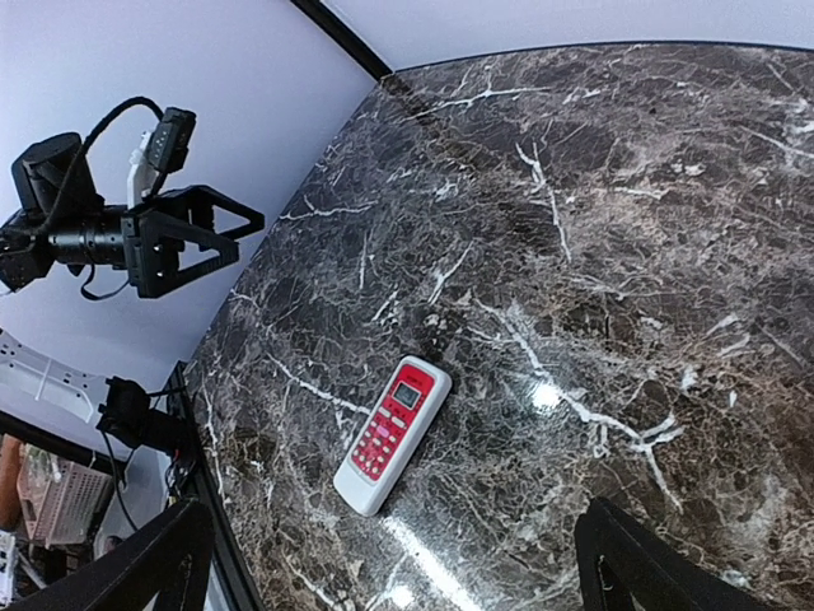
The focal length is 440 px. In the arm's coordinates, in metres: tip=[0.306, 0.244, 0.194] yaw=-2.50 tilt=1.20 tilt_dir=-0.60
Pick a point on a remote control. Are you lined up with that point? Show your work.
Remote control: at (411, 400)
Where the gripper would land, going straight down: (600, 542)
Error right in the picture ~ -0.125 m
Error up in the picture ~ 0.127 m
Picture right, in the arm's axes = (cos(yaw), sin(yaw)) = (cos(-2.50), sin(-2.50)) = (-0.801, -0.598)
Picture up, in the arm's axes = (-sin(yaw), cos(yaw)) = (0.598, -0.801)
Move = error right * picture right + error up * picture up = -0.125 * (-0.801, -0.598) + 0.127 * (0.598, -0.801) = (0.176, -0.027) m
Target = tip + move = (0.306, 0.244) + (0.176, -0.027) = (0.482, 0.217) m
Length of the move = sqrt(0.176**2 + (-0.027)**2) = 0.178 m
Lined up (within 0.02 m)? 0.178 >= 0.02, so no
